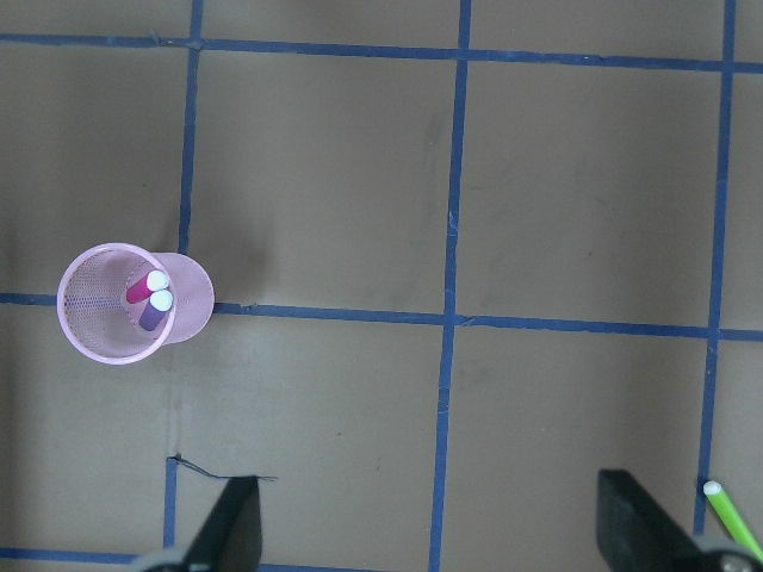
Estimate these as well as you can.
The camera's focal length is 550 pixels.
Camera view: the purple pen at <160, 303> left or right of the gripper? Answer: left
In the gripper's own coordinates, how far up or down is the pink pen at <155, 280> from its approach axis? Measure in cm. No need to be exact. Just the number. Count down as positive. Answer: -4
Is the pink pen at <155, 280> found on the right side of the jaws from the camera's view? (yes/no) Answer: No
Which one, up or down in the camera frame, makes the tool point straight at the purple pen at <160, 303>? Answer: up
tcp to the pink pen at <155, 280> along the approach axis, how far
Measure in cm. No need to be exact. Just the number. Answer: 24
